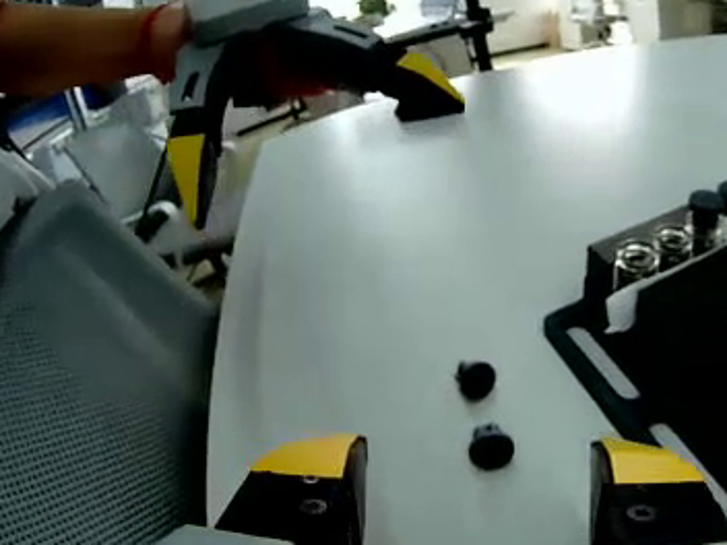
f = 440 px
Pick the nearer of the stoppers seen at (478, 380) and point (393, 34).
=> the stoppers seen at (478, 380)
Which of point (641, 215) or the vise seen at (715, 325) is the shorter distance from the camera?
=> the vise seen at (715, 325)
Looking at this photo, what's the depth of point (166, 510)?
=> roughly 7.7 inches
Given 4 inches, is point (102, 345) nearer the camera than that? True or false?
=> false
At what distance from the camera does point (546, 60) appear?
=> roughly 28.2 inches
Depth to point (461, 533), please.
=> roughly 5.8 inches
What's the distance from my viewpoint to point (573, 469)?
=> roughly 6.0 inches
